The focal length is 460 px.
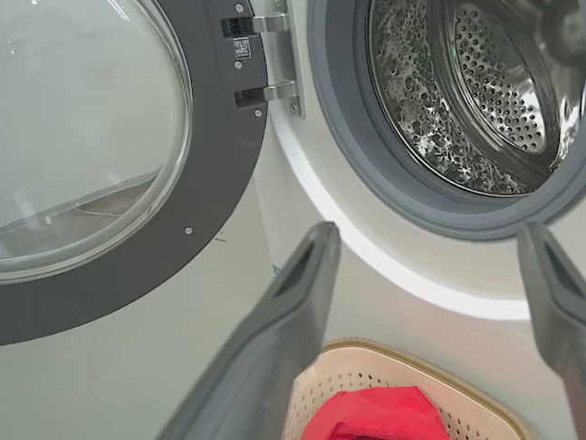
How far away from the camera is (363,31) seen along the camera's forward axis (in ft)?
1.569

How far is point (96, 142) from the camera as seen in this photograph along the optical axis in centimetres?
42.6

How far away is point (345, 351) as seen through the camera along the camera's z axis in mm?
518

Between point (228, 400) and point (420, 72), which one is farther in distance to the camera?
point (420, 72)

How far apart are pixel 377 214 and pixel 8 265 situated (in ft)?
1.043

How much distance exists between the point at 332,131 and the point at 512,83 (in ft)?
1.165

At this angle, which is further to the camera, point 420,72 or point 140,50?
point 420,72

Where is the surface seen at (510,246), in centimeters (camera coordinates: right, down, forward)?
(18.5, 2.2, 36.2)

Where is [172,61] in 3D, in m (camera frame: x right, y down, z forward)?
(-0.103, -0.140, 0.442)

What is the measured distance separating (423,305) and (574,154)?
0.223 meters

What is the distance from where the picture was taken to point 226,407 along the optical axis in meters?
0.067

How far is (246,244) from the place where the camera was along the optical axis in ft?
3.323

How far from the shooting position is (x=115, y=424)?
0.659 meters

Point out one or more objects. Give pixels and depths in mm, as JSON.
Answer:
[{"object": "steel drum", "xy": [486, 46], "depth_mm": 663}]

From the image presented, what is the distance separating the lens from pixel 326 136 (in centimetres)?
49.8

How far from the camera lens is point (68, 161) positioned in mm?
417

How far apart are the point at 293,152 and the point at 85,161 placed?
206 millimetres

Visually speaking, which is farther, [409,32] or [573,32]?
[409,32]
